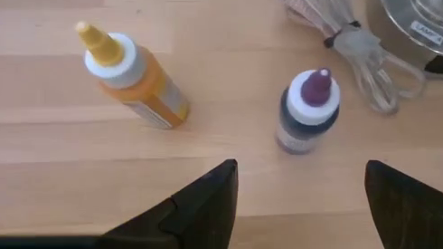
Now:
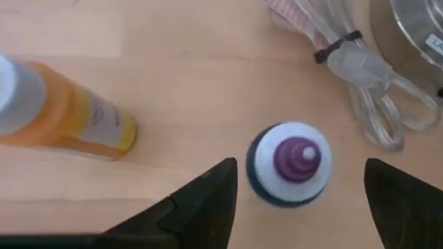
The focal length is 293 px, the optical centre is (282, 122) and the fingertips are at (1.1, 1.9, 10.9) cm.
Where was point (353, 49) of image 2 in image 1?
[353, 33]
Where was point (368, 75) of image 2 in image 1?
[366, 53]
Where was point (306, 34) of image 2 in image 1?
[317, 26]
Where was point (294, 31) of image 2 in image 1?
[307, 25]
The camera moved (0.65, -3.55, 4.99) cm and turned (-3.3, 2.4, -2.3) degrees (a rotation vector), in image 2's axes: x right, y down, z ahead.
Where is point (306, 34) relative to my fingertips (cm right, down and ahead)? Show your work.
Same point in image 1: (317, 26)
Lens distortion: small
Without the rotation = (317, 26) rotated by (3.3, -2.4, 2.3) degrees = (309, 9)
Disparity in y = 9 - 34 = -25 px
Pixels from centre = 9 - 122 = -113 px
Depth = (focal length * move down - pixels from centre * move ahead) / disparity = (293 * (-3.55) - (-113) * 4.99) / (-25) = (-1040.15 - (-563.87)) / (-25) = -476.28 / (-25) = 19.1 cm
Right of the camera = (x - centre x) * depth / focal length = (306 - 282) * 19.1 / 293 = 1.6 cm
Down from the camera = (y - centre y) * depth / focal length = (34 - 122) * 19.1 / 293 = -5.7 cm
Offset = (right, down, depth) - fingertips = (1.6, -5.7, 19.1) - (1.1, 1.9, 10.9) = (0.5, -7.6, 8.2) cm
Would closing now pinch that exact spot? no
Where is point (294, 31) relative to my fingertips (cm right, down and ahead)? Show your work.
Same point in image 1: (307, 25)
Lens distortion: small
Without the rotation = (307, 25) rotated by (3.3, -2.4, 2.3) degrees = (299, 7)
Disparity in y = 7 - 31 = -24 px
Pixels from centre = 7 - 122 = -115 px
Depth = (focal length * move down - pixels from centre * move ahead) / disparity = (293 * (-3.55) - (-115) * 4.99) / (-24) = (-1040.15 - (-573.85)) / (-24) = -466.3 / (-24) = 19.4 cm
Right of the camera = (x - centre x) * depth / focal length = (294 - 282) * 19.4 / 293 = 0.8 cm
Down from the camera = (y - centre y) * depth / focal length = (31 - 122) * 19.4 / 293 = -6.0 cm
Offset = (right, down, depth) - fingertips = (0.8, -6.0, 19.4) - (1.1, 1.9, 10.9) = (-0.3, -7.9, 8.5) cm
Would closing now pinch that exact spot? no
